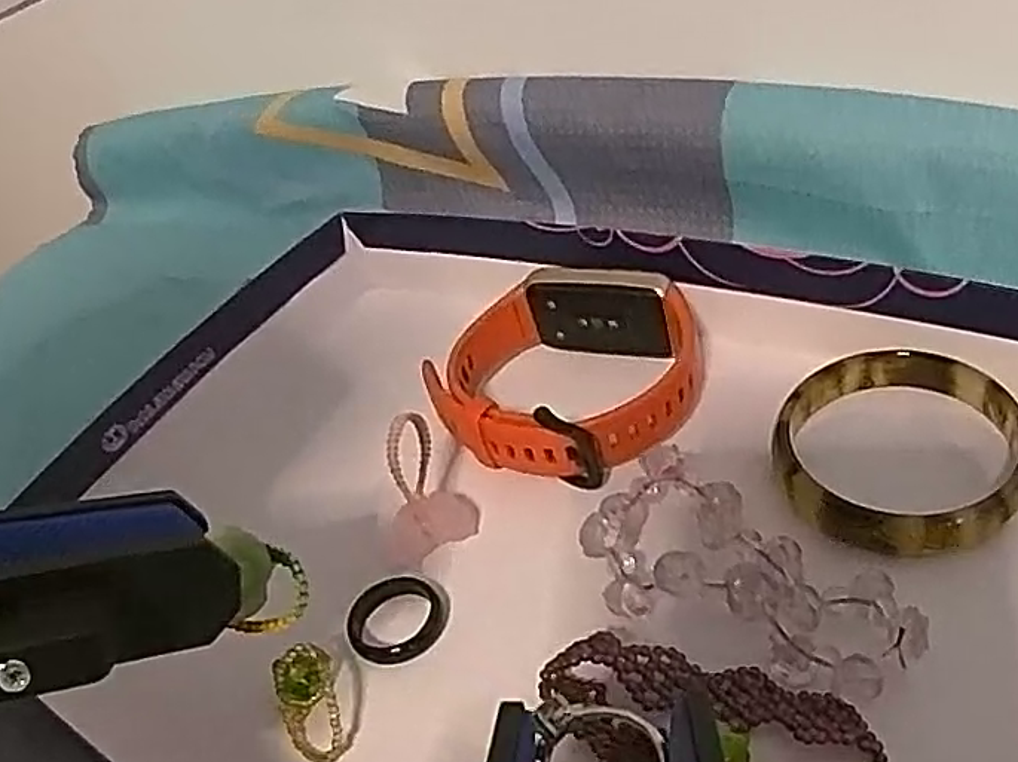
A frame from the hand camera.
Width across the orange watch at (595, 311), please.
A) 6.8 cm
B) 10.2 cm
C) 15.3 cm
D) 23.1 cm
-> A
